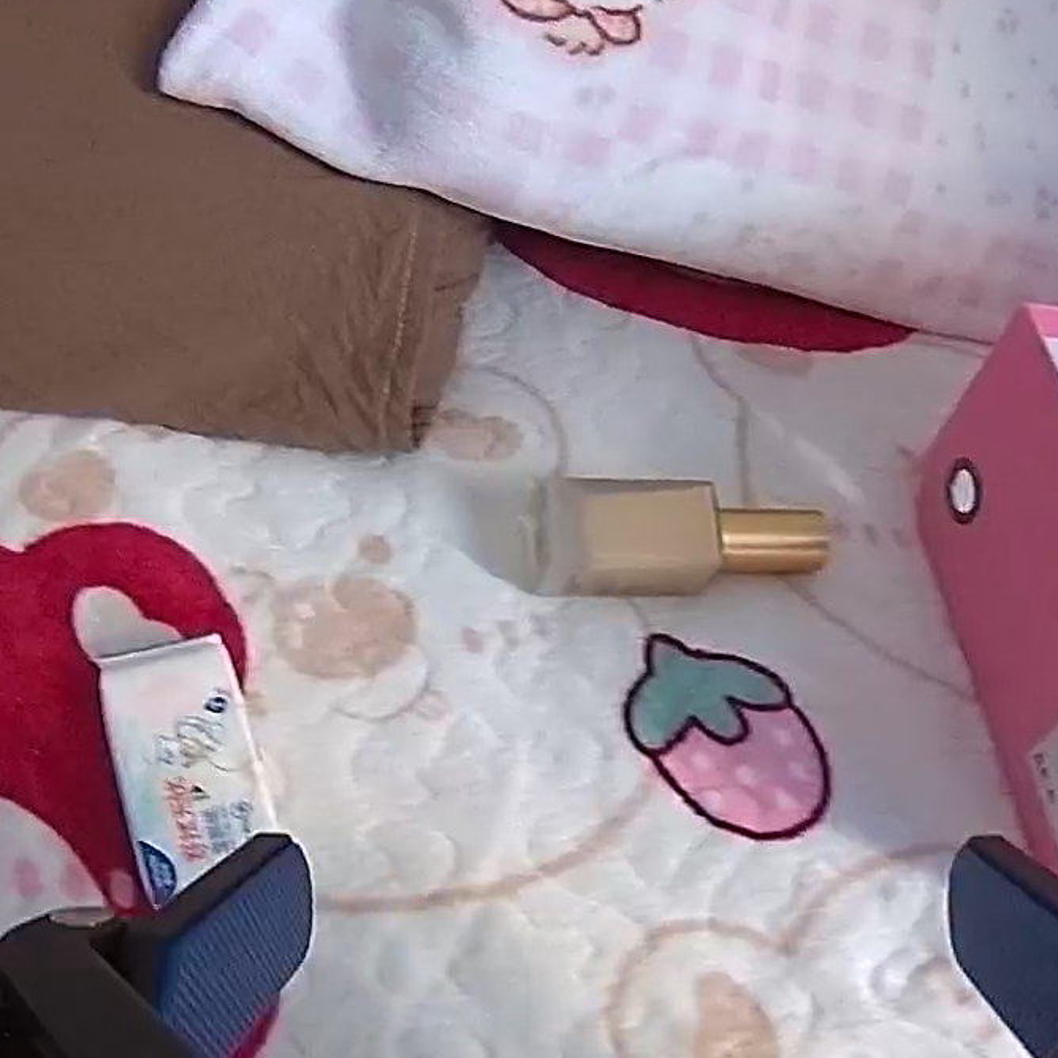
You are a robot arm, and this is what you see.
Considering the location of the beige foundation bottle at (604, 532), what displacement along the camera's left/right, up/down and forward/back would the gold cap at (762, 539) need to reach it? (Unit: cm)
left: 5.7 centimetres, up: 0.1 centimetres, back: 2.0 centimetres
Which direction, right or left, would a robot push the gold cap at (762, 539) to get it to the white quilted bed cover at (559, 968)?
left
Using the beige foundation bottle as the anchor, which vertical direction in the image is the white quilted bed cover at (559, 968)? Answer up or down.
down
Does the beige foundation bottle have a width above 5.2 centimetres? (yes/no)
no
